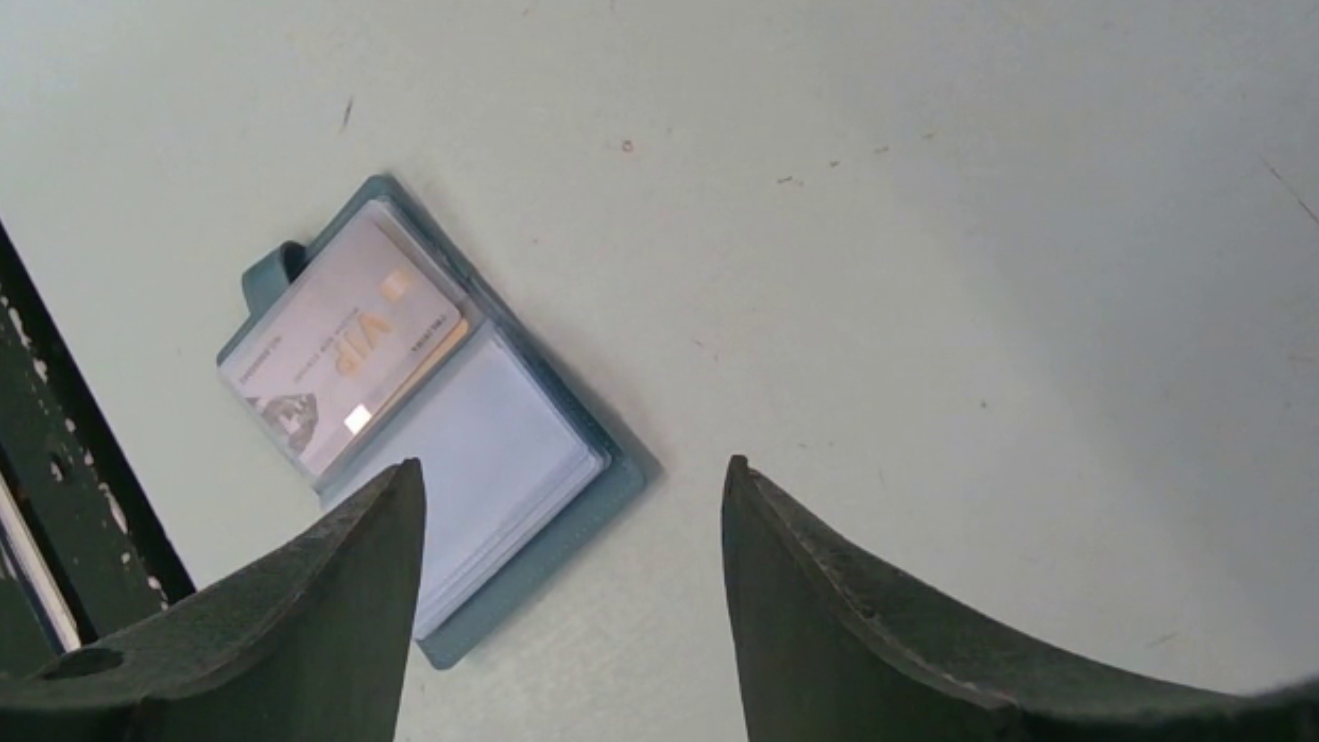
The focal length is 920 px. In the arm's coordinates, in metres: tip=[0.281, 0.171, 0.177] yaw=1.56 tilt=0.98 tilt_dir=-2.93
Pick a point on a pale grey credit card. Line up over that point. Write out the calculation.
Pale grey credit card: at (362, 326)
Going straight down, the gripper lands at: (728, 456)
Error right in the picture ≈ -0.133 m
Error up in the picture ≈ 0.048 m
Picture right, in the arm's axes = (cos(yaw), sin(yaw)) = (cos(1.56), sin(1.56)) = (0.011, 1.000)
Picture up, in the arm's axes = (-sin(yaw), cos(yaw)) = (-1.000, 0.011)
Move = error right × picture right + error up × picture up = -0.133 × (0.011, 1.000) + 0.048 × (-1.000, 0.011) = (-0.049, -0.132) m
Goal = tip + move = (0.281, 0.171) + (-0.049, -0.132) = (0.232, 0.039) m
Length of the move = √((-0.049)² + (-0.132)²) = 0.141 m
Lined up to begin with (within 0.02 m)? 0.141 ≥ 0.02, so no
